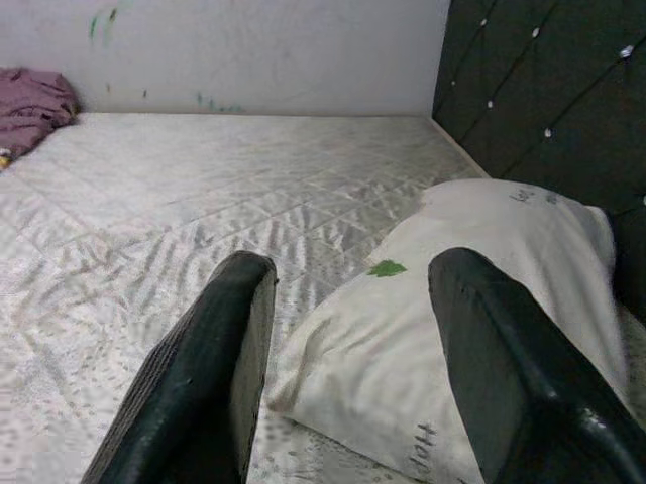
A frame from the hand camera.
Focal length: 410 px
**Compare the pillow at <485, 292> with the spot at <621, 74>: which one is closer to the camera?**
The pillow at <485, 292>

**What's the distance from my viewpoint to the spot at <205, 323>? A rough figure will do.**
7 cm

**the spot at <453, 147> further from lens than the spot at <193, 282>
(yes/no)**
Yes

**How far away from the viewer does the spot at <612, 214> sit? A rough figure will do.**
71 cm

